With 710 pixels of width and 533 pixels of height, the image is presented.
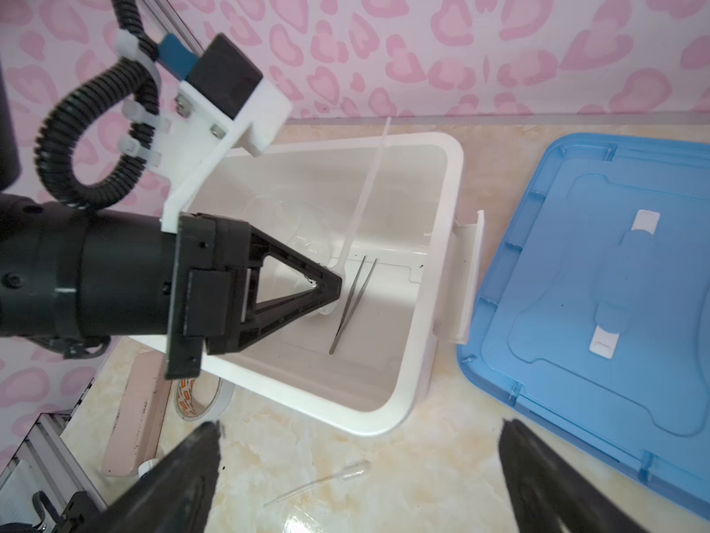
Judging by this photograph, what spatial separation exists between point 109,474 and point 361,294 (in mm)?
431

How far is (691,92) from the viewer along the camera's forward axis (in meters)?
0.36

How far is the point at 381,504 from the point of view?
31.1 centimetres

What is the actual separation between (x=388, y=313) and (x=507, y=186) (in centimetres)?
23.2

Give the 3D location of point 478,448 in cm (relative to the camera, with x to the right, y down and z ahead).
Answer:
(12.5, 17.2, 29.9)

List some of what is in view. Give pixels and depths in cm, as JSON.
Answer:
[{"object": "bin", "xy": [396, 408], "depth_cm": 18.3}, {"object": "lid", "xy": [626, 323], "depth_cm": 29.0}]

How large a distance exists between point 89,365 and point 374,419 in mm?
728

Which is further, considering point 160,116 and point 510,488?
point 160,116

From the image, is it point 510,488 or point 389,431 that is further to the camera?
point 389,431

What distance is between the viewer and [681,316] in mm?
276

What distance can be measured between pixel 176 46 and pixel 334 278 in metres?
0.14

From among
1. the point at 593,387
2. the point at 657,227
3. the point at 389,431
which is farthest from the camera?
the point at 657,227

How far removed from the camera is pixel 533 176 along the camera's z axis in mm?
382

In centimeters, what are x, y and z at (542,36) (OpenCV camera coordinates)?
(23.9, -27.4, 37.6)

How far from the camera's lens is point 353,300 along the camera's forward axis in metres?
0.42

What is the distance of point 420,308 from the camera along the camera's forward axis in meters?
0.20

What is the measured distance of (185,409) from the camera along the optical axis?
0.44m

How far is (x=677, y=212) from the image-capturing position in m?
0.31
